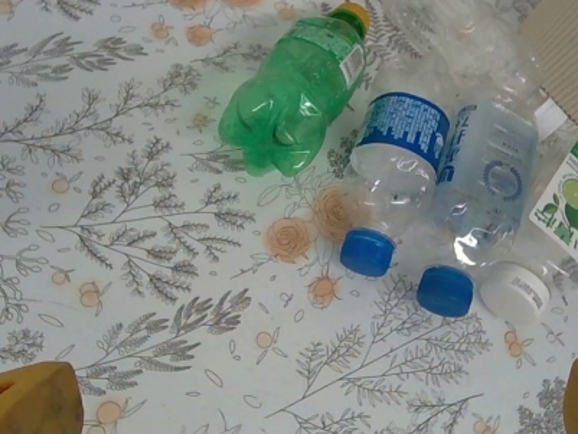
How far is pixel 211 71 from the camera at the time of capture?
0.392 m

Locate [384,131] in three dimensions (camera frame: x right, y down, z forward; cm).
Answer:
(6.0, -5.3, 35.1)

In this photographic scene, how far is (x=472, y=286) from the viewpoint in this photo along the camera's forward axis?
33.9cm

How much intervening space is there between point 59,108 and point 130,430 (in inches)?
7.63

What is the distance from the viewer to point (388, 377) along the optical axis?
0.347m

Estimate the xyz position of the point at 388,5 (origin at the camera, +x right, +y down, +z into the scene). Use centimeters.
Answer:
(8.3, -17.7, 46.0)

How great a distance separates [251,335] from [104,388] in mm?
83

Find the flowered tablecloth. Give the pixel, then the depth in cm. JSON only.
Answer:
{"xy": [43, 162], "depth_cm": 33.9}

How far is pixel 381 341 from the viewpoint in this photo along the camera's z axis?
354mm

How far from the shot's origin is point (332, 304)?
0.354 metres

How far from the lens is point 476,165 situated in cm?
35.6

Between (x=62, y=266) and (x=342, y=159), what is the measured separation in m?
0.190

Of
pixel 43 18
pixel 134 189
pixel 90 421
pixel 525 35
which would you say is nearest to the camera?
pixel 90 421

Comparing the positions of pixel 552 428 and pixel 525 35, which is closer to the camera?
pixel 552 428

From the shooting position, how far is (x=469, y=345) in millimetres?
369

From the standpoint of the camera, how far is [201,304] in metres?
0.333

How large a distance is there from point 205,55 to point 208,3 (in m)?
0.048

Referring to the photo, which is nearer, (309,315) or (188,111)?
(309,315)

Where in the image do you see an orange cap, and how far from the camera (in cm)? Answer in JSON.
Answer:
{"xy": [355, 10], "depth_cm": 40.6}
